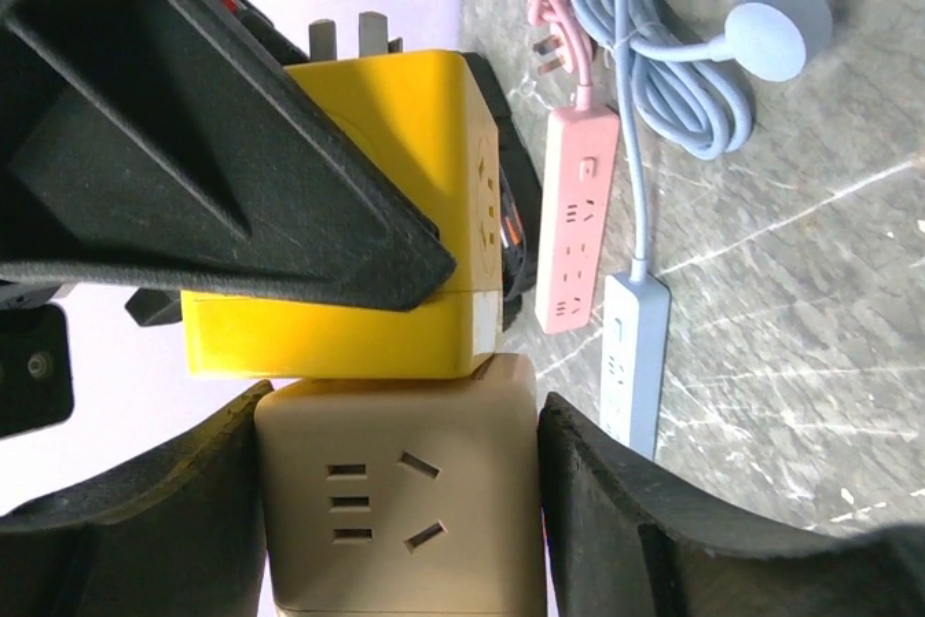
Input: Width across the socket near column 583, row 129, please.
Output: ~0.049 m
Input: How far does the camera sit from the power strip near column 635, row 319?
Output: ~0.407 m
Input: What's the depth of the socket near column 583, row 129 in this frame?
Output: ~0.403 m
